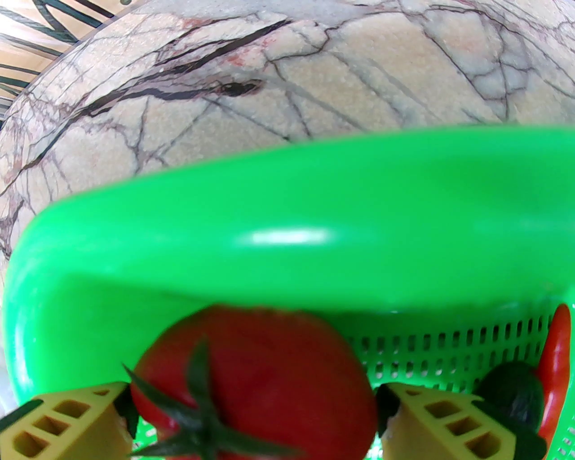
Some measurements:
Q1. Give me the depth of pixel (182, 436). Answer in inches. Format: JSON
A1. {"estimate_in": 2.7}

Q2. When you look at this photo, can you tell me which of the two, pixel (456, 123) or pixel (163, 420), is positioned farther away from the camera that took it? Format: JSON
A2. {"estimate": "pixel (456, 123)"}

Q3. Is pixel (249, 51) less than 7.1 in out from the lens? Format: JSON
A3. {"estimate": true}

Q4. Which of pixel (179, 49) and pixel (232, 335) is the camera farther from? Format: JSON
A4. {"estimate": "pixel (179, 49)"}

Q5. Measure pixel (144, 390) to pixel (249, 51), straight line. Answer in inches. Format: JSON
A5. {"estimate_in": 6.4}

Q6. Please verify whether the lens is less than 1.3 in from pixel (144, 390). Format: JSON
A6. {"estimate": false}

